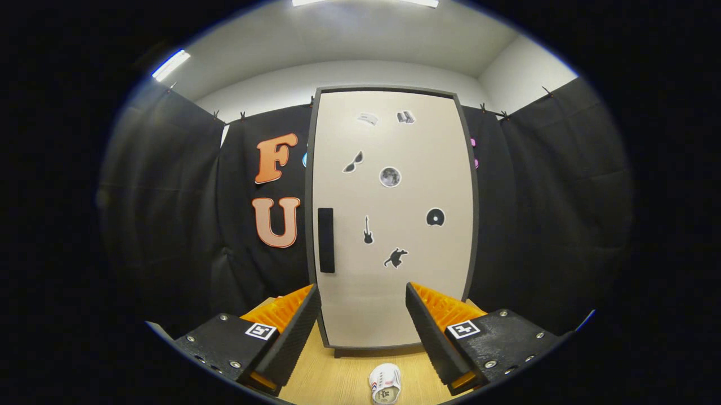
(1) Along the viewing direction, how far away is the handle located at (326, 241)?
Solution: Depth: 34.0 centimetres.
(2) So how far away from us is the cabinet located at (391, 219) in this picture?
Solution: Maybe 36.7 centimetres.
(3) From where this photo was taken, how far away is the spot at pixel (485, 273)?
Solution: About 89.3 centimetres.
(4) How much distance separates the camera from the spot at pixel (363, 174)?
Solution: Close to 36.8 centimetres.
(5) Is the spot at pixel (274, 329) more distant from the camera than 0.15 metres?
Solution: no
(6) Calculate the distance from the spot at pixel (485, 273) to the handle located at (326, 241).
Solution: roughly 105.5 centimetres
